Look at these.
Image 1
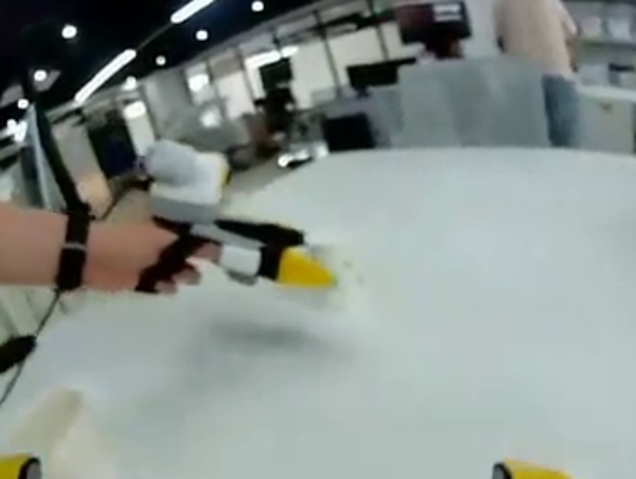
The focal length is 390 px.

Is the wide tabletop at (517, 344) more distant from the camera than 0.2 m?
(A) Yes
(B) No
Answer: A
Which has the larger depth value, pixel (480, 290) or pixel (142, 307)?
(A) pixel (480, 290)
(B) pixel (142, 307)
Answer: B
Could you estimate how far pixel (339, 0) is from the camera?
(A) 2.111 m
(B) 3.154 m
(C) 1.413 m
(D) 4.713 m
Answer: D
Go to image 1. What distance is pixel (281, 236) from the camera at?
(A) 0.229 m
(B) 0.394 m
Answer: B
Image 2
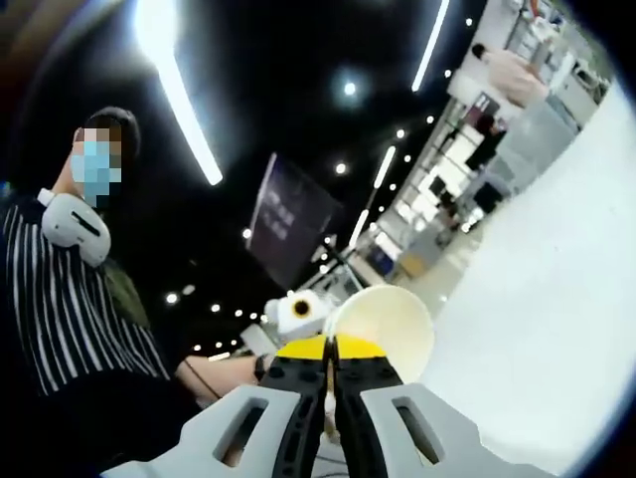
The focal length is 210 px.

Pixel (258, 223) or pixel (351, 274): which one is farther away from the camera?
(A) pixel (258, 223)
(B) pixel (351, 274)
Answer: A
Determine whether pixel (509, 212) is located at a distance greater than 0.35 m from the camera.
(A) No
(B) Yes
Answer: B
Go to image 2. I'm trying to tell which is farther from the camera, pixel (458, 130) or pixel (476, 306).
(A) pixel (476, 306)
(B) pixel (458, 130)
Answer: B
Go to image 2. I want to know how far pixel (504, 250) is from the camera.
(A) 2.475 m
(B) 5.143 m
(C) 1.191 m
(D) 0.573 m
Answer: D
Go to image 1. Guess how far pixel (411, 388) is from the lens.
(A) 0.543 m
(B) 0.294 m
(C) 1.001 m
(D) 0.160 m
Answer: B
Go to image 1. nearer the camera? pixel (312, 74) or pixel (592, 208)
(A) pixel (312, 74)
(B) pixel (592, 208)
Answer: B
